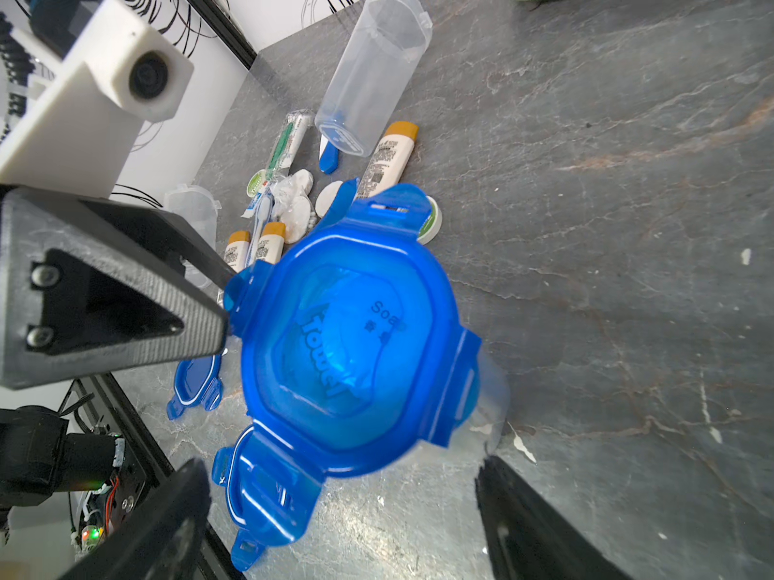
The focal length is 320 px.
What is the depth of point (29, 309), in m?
0.11
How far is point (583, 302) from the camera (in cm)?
20.5
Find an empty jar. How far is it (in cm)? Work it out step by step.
Position in the image: (370, 74)
Endpoints: (340, 58), (405, 87)
Size in pixels = √((405 - 340)² + (87 - 58)²) = 71 px
Actual size ≈ 7.9 cm
Distance from the camera = focal length × actual size / size in pixels = 320 × 7.9 / 71 = 35.6 cm
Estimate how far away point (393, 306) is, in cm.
10.8
